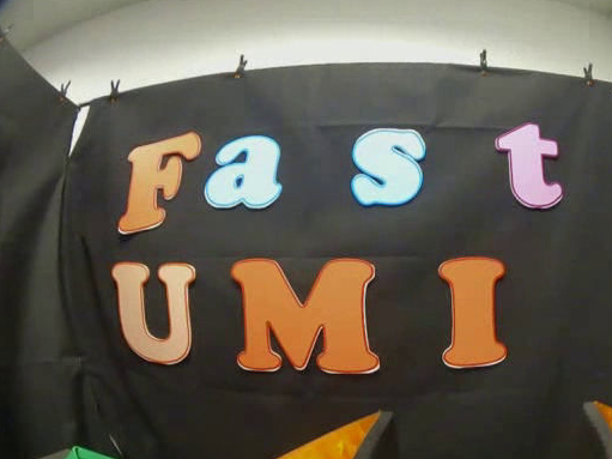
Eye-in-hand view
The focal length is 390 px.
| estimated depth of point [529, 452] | 72 centimetres. |
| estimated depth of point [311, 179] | 102 centimetres. |
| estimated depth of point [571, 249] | 83 centimetres. |
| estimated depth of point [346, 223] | 97 centimetres. |
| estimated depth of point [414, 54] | 129 centimetres. |
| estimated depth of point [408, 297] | 89 centimetres. |
